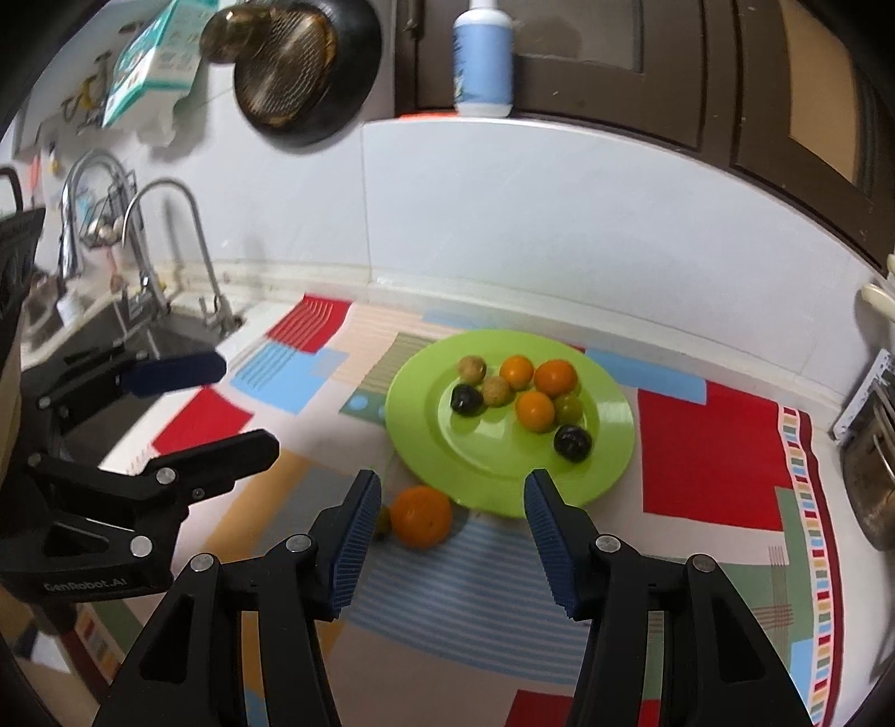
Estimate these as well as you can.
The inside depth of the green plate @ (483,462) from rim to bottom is 15 millimeters.
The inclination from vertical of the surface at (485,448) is 88 deg.
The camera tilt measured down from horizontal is 38 deg.
